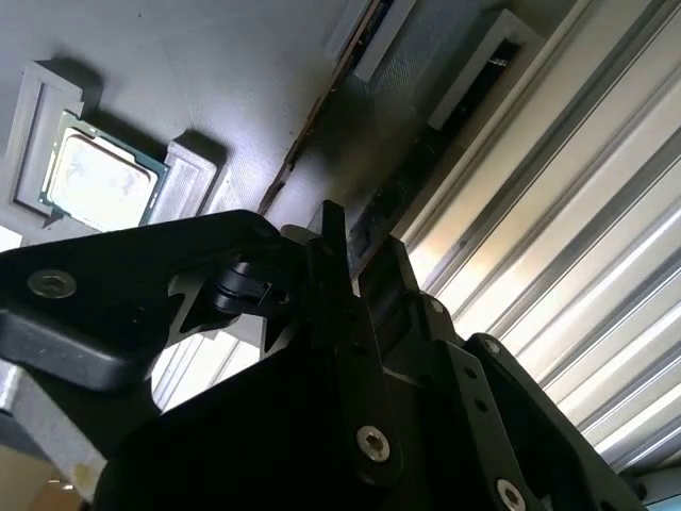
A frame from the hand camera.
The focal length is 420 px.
How far is the spot at (x=363, y=373) to the spot at (x=572, y=262)? [cm] No need to be exact.
14

How far is the spot at (x=180, y=83) to the spot at (x=555, y=454)? [cm] No need to be exact.
15

How far is the spot at (x=87, y=143) to the spot at (x=548, y=380)? [cm] No need to be exact.
22

Estimate the camera's range to the spot at (x=87, y=143). [cm] No need to be exact.
14

Quick sanity check: the spot at (x=548, y=380) more than 10 cm out from the camera? Yes or no?
yes

Do you think the spot at (x=555, y=454) or the spot at (x=572, y=262) is closer to the camera?
spot at (x=555, y=454)

